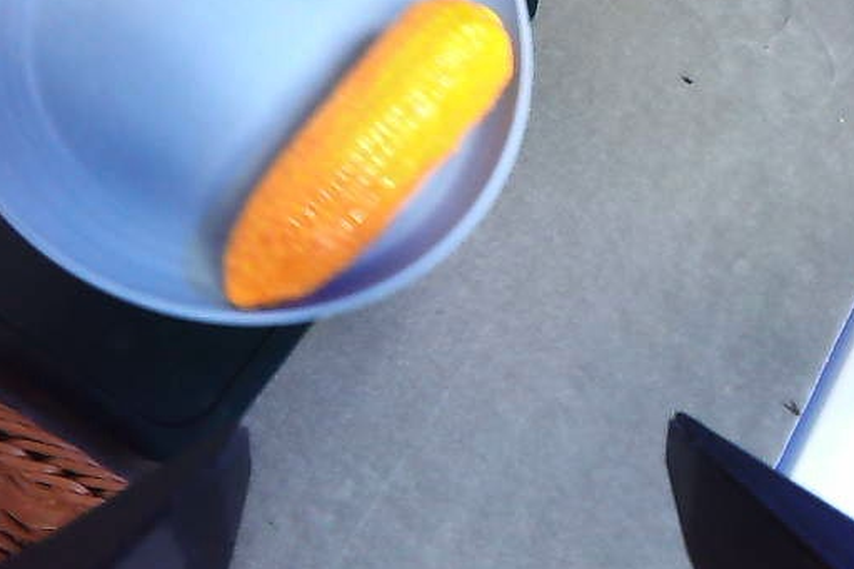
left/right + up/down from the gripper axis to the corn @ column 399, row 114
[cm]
left: 2.2, then up: 2.6

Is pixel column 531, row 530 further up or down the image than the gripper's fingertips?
down

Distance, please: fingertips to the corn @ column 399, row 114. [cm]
15.9

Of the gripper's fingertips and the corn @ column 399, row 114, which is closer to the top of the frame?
the corn @ column 399, row 114

